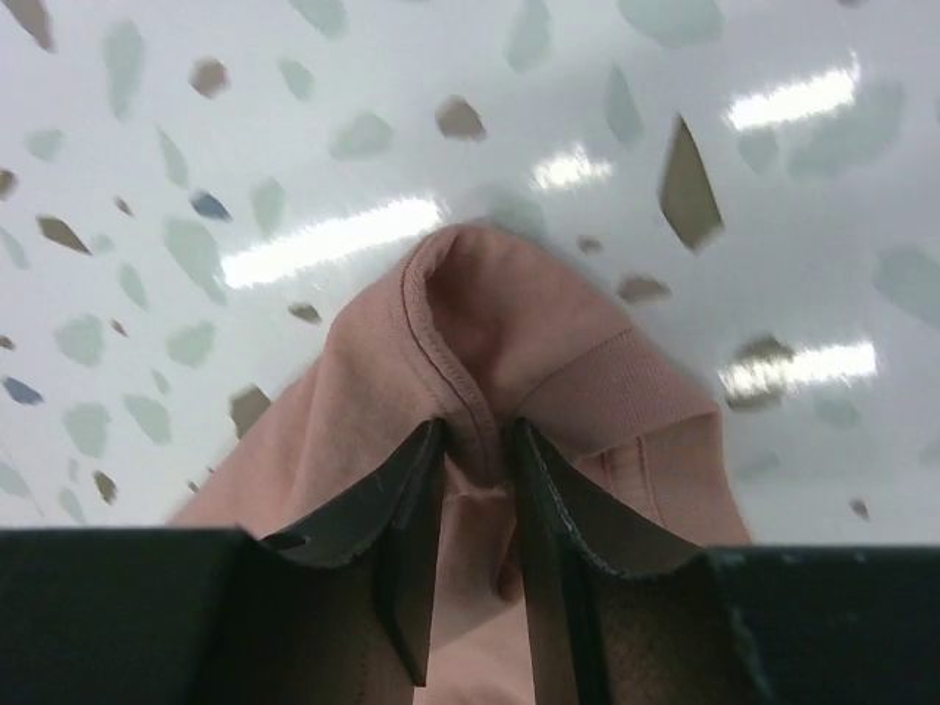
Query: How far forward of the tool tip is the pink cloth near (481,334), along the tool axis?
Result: Around 0.015 meters to go.
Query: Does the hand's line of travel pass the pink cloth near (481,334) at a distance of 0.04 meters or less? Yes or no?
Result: Yes
